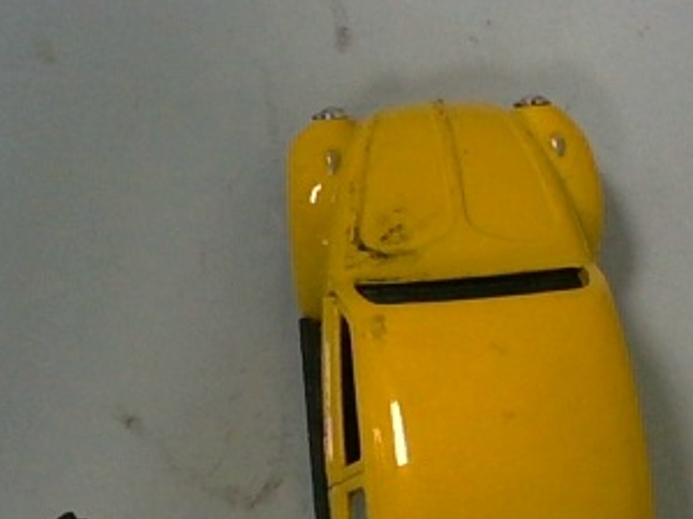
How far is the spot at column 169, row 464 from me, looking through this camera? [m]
0.145 meters from the camera.
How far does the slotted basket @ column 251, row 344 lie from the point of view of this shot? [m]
I can't spot any slotted basket.
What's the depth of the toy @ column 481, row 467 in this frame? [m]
Roughly 0.105 meters from the viewpoint.
